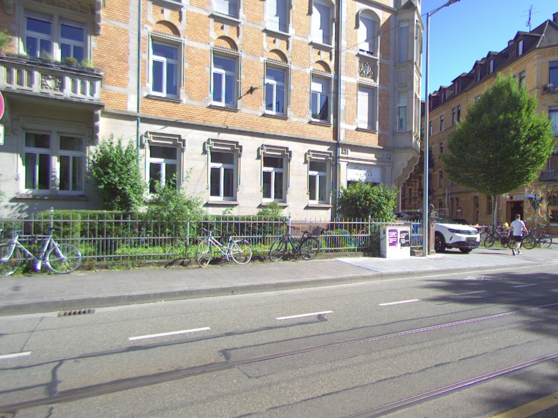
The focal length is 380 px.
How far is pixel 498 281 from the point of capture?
8412 millimetres

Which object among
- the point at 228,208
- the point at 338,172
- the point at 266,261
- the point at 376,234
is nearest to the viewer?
the point at 266,261

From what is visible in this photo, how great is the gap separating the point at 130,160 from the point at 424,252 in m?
11.6

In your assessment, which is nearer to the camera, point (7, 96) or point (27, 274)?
point (27, 274)

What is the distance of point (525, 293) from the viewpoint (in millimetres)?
6962

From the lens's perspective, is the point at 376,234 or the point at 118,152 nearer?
the point at 376,234

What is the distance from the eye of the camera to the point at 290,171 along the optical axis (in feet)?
60.0

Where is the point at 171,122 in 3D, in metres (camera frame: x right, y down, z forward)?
(-4.36, -3.40, 15.98)

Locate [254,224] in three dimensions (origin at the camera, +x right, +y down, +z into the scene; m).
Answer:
(-0.89, 0.56, 13.95)

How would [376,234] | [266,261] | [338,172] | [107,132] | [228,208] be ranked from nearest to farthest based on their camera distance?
[266,261]
[376,234]
[107,132]
[228,208]
[338,172]

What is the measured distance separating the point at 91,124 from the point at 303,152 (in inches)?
356

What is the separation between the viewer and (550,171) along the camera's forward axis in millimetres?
29459

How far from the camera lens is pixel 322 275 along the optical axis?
900 cm

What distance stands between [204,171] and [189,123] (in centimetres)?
200

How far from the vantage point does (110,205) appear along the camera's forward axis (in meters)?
13.9

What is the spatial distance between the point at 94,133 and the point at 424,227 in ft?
41.8

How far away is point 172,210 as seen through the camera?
10.1m

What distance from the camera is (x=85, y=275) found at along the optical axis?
8.28 meters

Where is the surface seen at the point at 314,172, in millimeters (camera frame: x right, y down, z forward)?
(1851, -1773, 19201)

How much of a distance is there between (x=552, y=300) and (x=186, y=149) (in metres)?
13.8

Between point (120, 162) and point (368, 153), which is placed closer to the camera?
point (120, 162)

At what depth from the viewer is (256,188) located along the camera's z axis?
17556mm

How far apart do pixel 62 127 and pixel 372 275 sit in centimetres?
1206
